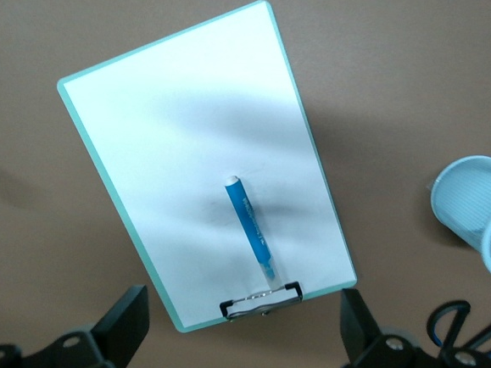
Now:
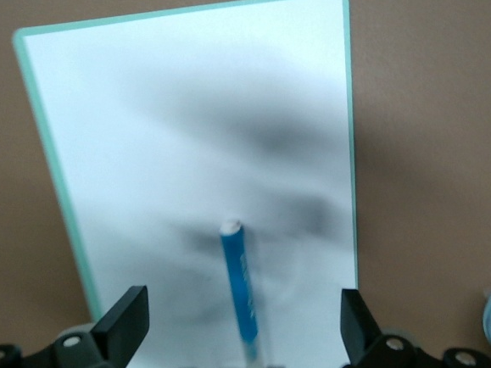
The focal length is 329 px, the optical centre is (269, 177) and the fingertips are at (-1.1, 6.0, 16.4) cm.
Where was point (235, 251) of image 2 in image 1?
[238, 196]
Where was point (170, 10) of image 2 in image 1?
[155, 42]
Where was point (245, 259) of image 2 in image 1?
[248, 201]
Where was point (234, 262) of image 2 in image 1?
[239, 205]
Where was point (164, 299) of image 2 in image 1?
[200, 257]
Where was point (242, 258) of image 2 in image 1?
[244, 200]
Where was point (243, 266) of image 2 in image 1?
[247, 206]
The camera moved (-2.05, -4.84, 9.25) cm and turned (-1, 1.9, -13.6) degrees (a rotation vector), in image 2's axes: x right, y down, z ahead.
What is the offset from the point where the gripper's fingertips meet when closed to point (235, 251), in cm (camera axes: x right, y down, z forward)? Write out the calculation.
Match in image 1: (238, 196)
Lens distortion: small
Corrected for the turn = (238, 196) rotated by (1, -1.9, 13.6) degrees = (224, 181)
Shift in y = 181 − 251 = -70 px
Pixels from centre = 181 − 177 = 4 px
Depth = (focal length × move down − pixels from centre × move ahead) / shift = (329 × (-4.84) − 4 × 9.25) / (-70) = (-1592.36 − 37) / (-70) = -1629.36 / (-70) = 23.3 cm
Right of the camera = (x − centre x) × depth / focal length = (235 − 269) × 23.3 / 329 = -2.4 cm
Down from the camera = (y − centre y) × depth / focal length = (251 − 177) × 23.3 / 329 = 5.2 cm
Offset = (right, down, depth) − fingertips = (-2.4, 5.2, 23.3) − (-1.1, 6.0, 16.4) = (-1.3, -0.8, 6.9) cm
If I closed now, would that point be between the fingertips? no
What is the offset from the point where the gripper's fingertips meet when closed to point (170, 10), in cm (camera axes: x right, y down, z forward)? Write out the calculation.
Match in image 1: (155, 42)
Lens distortion: small
Corrected for the turn = (155, 42) rotated by (1, -1.9, 13.6) degrees = (178, 9)
Shift in x = 178 − 170 = 8 px, too small to triangulate
Estimated depth ≈ 21.0 cm
Right of the camera = (x − centre x) × depth / focal length = (170 − 269) × 21.0 / 329 = -6.3 cm
Down from the camera = (y − centre y) × depth / focal length = (10 − 177) × 21.0 / 329 = -10.7 cm
Offset = (right, down, depth) − fingertips = (-6.3, -10.7, 21.0) − (-1.1, 6.0, 16.4) = (-5.2, -16.7, 4.6) cm
If I closed now, would that point be between the fingertips? no
